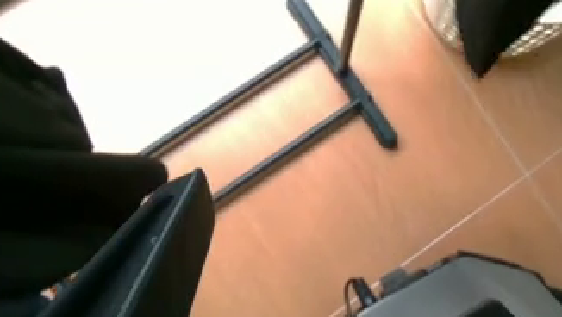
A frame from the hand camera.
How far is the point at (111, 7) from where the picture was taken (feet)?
4.3 feet
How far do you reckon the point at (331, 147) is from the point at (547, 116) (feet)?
1.7 feet
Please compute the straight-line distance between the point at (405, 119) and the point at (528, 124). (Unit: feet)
1.0 feet
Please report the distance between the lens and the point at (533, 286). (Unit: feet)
3.1 feet
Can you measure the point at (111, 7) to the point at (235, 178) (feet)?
1.5 feet
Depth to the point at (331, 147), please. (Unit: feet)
4.1 feet
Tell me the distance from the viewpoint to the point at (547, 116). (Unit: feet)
4.1 feet
